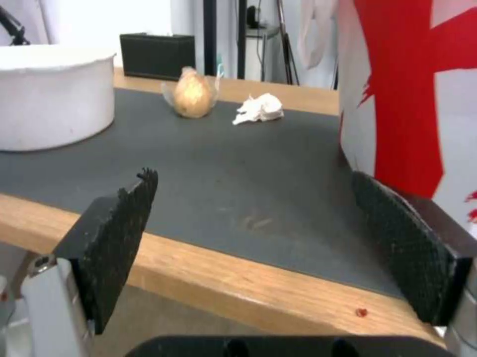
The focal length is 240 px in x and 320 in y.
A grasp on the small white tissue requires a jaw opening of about 4.4 centimeters.
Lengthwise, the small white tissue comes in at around 9.0 centimeters.
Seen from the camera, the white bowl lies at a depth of 33.2 centimeters.
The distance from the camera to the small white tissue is 48.4 centimeters.
